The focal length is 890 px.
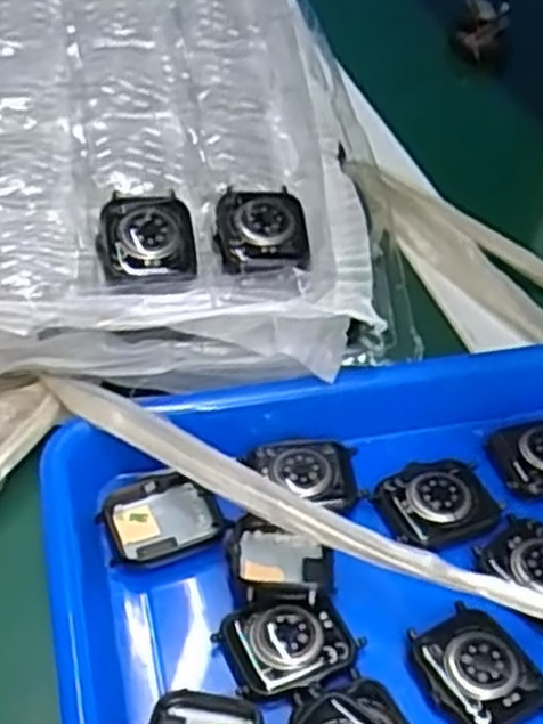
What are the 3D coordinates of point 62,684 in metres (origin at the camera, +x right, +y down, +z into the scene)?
(-0.076, 0.116, 0.308)

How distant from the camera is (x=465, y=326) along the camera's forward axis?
450mm

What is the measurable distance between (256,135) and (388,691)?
0.26 meters

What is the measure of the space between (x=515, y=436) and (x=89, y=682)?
0.20m

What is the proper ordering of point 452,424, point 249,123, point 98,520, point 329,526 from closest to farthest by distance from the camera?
point 329,526 < point 98,520 < point 452,424 < point 249,123

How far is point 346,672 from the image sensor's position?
30.2 centimetres

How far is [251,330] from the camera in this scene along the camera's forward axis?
0.36 metres

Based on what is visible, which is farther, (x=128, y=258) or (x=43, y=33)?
(x=43, y=33)

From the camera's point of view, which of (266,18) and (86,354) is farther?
(266,18)

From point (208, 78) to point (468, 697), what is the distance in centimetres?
30.8

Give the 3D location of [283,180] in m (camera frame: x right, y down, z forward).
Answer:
(0.005, -0.077, 0.404)

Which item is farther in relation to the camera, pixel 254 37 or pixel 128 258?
pixel 254 37

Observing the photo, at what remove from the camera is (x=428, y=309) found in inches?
18.22

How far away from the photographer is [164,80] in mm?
442

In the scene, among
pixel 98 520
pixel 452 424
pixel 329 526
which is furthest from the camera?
pixel 452 424

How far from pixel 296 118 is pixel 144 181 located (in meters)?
0.08

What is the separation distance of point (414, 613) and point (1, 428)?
17.9 cm

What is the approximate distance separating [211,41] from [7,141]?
0.390 ft

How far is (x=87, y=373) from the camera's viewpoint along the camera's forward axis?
1.230ft

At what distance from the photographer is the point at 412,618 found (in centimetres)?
32.0

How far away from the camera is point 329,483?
353 millimetres

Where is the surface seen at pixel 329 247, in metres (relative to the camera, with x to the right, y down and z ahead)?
(0.023, -0.045, 0.377)

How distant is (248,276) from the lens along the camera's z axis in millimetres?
365
